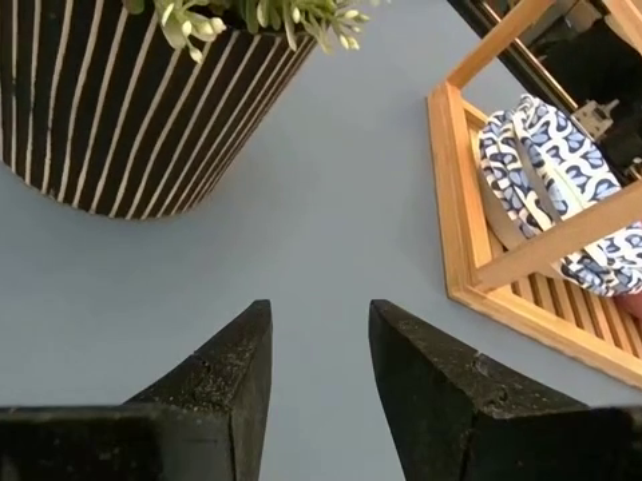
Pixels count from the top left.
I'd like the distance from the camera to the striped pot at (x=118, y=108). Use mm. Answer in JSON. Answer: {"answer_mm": 146}
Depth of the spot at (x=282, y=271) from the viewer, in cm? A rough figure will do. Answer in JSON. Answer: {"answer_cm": 25}
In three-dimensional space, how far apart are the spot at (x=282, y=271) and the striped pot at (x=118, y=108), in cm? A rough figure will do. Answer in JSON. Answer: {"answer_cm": 13}
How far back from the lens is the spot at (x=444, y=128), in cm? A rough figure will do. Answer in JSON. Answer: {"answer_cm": 40}
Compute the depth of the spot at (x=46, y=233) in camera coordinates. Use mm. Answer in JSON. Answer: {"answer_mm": 183}
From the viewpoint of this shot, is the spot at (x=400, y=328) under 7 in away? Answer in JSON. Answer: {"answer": true}
